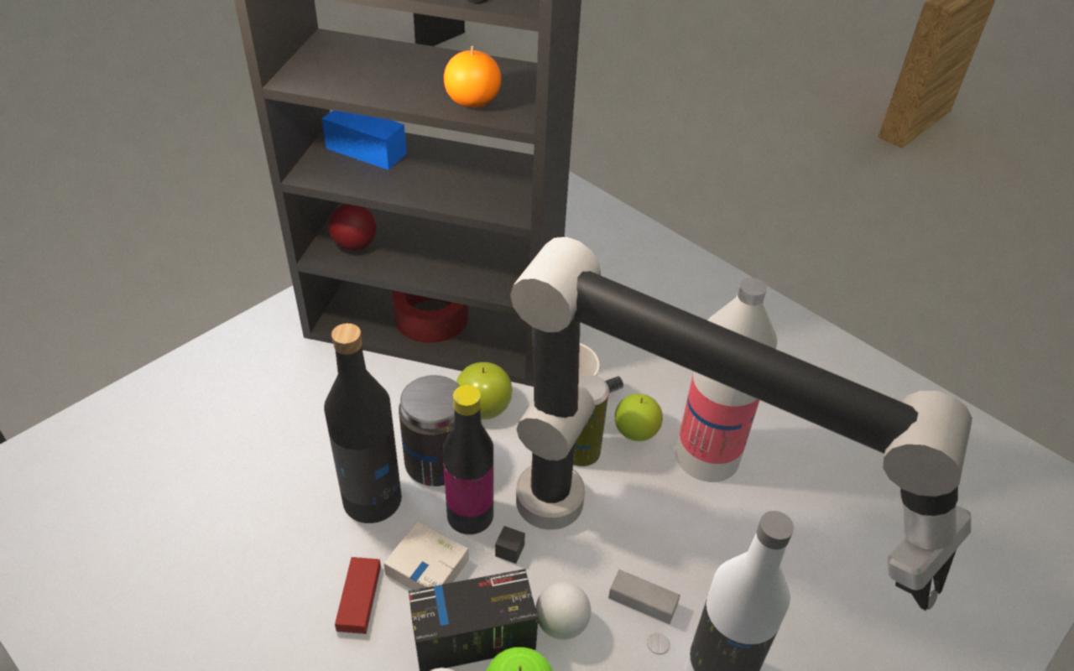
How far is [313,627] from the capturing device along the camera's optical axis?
3.448ft

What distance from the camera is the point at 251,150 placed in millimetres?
3238

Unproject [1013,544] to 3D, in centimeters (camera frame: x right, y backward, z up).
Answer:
(60.8, -116.4, -26.7)

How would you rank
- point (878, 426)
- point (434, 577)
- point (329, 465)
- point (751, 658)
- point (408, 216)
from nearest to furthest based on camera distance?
point (878, 426) → point (751, 658) → point (434, 577) → point (329, 465) → point (408, 216)

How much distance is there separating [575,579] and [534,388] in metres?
0.257

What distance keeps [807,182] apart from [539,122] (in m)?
2.415

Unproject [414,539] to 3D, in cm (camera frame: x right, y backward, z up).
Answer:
(-14.9, -110.7, -24.8)

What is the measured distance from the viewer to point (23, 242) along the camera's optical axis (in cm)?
283.8

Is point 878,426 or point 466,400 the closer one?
point 878,426

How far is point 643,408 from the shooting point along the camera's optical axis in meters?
1.226

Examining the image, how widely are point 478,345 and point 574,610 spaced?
473 mm

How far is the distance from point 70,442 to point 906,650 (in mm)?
1093

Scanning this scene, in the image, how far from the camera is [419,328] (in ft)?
4.416

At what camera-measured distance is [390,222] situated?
1.349 metres

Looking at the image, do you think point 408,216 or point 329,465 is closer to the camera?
point 329,465

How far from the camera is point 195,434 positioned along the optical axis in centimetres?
124.5

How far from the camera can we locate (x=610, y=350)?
138.7 centimetres

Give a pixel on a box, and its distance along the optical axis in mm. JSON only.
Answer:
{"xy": [472, 619], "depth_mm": 986}
